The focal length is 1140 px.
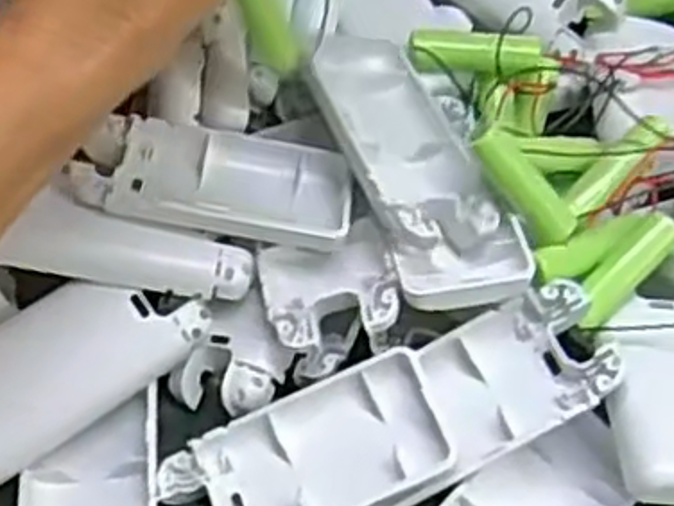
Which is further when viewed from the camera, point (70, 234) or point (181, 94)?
point (181, 94)

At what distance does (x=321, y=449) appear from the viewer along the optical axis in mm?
378

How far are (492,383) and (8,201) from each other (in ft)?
0.598

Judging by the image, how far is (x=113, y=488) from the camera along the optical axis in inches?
15.10

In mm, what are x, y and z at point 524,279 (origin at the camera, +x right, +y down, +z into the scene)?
(61, 8, 373)

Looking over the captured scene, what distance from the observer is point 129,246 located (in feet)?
1.244

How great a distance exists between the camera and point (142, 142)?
0.402 meters

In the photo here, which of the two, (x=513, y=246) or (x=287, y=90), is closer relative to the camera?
(x=513, y=246)

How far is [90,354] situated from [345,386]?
8.6 centimetres

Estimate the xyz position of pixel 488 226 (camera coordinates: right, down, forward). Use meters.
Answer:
(0.051, -0.009, 0.385)

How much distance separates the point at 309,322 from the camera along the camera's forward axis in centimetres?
38.3

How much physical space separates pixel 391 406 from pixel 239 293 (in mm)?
65

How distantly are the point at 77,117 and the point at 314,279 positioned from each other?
0.135 metres

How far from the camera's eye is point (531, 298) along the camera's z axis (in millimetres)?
383

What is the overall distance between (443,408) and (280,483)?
61 millimetres

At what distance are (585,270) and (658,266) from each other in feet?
0.086

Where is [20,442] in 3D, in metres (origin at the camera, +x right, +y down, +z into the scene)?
(-0.103, 0.062, 0.371)

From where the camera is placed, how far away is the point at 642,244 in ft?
1.281

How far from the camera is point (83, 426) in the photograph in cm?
38.0

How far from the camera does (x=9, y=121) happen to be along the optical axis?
0.886ft
